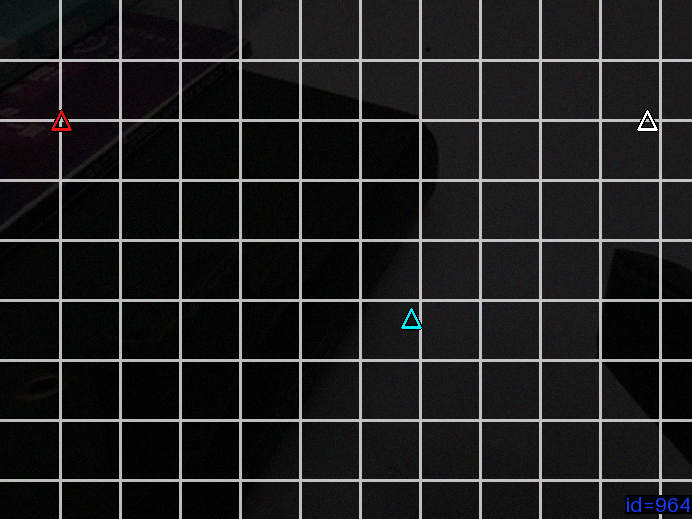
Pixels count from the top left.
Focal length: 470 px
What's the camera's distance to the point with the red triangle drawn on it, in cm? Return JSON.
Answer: {"value_cm": 15.4}
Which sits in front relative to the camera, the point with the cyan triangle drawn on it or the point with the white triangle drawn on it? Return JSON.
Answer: {"value": "point with the cyan triangle drawn on it"}
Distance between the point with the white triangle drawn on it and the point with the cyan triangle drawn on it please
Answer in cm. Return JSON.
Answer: {"value_cm": 15.4}
